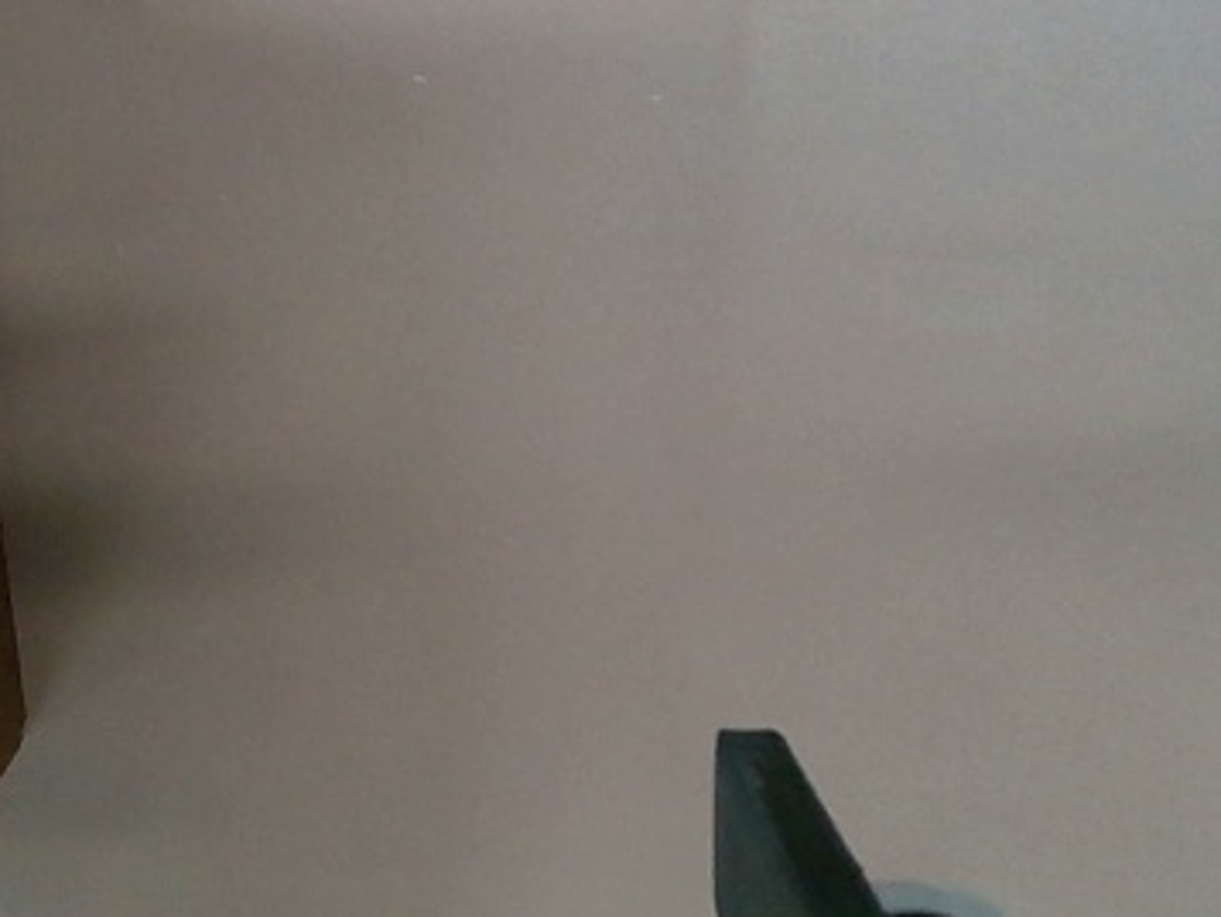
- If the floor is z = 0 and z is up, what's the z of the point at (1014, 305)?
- It's 0.000 m up.
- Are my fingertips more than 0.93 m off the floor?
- Nope.
